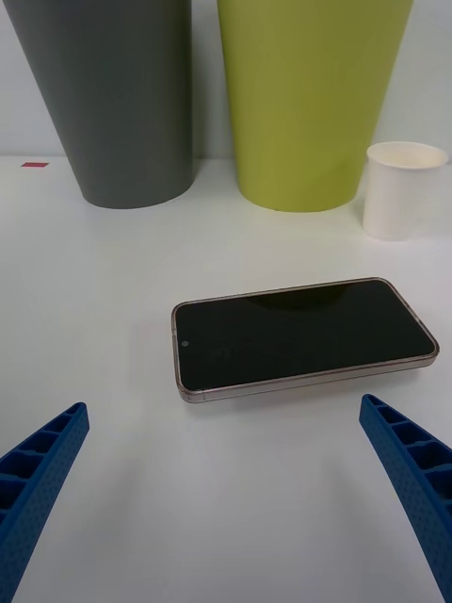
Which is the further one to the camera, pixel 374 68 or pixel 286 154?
pixel 286 154

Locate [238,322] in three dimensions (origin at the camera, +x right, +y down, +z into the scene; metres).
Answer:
(0.009, 0.014, 0.249)

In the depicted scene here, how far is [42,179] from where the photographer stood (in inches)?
22.08

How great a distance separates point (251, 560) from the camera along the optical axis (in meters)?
0.178

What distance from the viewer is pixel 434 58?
45.9cm

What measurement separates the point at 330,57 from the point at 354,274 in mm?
196

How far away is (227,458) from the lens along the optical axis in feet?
0.714

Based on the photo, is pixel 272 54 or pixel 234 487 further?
pixel 272 54

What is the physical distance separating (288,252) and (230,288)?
8.3 centimetres

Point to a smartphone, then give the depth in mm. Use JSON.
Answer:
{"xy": [301, 339], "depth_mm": 235}

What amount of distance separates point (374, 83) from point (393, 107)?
7.06 inches

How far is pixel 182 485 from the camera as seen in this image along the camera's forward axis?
0.678 ft

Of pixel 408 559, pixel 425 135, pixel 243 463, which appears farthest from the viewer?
pixel 425 135

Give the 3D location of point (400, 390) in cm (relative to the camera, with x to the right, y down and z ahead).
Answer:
(11.9, 5.9, 24.7)

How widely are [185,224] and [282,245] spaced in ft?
0.391

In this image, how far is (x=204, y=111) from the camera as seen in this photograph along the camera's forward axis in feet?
1.787

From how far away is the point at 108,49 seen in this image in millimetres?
348

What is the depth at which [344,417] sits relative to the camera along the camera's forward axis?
23.4cm
